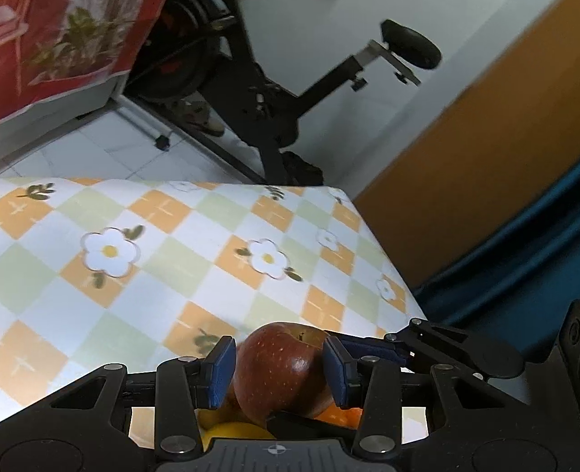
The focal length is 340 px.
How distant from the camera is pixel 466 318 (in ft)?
2.571

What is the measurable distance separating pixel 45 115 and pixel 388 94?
1.195m

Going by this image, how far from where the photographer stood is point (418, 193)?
0.799m

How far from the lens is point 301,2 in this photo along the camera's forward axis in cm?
107.6

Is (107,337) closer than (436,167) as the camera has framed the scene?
Yes

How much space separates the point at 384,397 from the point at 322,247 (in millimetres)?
390

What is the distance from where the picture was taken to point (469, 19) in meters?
0.939

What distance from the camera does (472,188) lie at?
29.16 inches

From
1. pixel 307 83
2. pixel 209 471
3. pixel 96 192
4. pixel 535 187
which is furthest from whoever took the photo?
pixel 307 83

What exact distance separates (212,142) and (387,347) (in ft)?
3.916

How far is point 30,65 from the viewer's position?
559 mm

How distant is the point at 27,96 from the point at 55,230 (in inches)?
26.87

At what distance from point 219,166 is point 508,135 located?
99.7 centimetres

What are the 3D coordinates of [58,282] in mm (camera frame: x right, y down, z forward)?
(-193, 35, 232)

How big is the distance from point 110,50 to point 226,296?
0.926 metres

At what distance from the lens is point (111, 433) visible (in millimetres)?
55

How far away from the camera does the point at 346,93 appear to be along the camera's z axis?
1.254 m

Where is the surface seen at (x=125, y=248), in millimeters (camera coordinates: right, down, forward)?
(-155, 10, 294)

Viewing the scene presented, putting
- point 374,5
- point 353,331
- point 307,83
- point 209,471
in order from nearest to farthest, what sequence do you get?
point 209,471
point 353,331
point 374,5
point 307,83

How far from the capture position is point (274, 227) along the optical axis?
436mm

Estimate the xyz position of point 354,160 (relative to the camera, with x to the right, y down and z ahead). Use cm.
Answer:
(27.2, -32.2, 140.1)

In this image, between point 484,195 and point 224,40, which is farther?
point 224,40

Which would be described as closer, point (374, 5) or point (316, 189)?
point (316, 189)
